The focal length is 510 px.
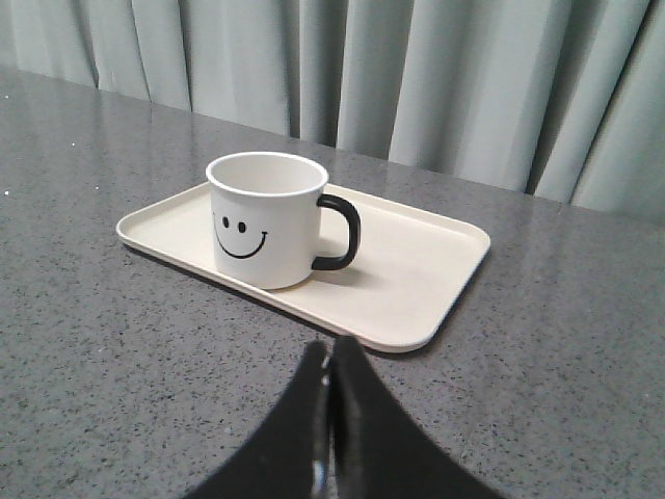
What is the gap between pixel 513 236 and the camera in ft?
1.74

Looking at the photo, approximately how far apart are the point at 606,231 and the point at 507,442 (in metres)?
0.35

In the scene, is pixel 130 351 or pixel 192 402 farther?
pixel 130 351

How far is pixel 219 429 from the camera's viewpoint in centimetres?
29.2

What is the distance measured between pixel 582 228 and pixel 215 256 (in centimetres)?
39.6

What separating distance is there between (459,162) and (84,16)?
2.325 ft

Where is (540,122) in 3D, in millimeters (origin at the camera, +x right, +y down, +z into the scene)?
(251, -137, 611)

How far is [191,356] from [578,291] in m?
0.33

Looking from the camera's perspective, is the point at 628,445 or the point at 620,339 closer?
the point at 628,445

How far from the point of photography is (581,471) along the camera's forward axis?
0.930 feet

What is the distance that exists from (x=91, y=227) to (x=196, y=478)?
0.30 m

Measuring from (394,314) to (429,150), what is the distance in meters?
0.37

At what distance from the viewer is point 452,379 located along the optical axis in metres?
0.34

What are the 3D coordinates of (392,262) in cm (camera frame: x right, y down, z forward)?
(5.7, 2.3, 46.1)

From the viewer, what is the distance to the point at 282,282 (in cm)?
40.1

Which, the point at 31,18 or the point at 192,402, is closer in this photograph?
the point at 192,402

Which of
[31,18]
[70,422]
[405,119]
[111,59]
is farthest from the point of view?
[31,18]

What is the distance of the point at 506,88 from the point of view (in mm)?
608

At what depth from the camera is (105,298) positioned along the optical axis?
390 millimetres

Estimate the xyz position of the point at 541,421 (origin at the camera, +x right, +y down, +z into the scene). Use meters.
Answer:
(0.129, 0.112, 0.313)

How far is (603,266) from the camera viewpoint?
0.49 meters

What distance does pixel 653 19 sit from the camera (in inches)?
20.23

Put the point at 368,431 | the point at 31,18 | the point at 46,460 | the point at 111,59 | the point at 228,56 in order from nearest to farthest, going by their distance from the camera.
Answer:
the point at 368,431 < the point at 46,460 < the point at 228,56 < the point at 111,59 < the point at 31,18
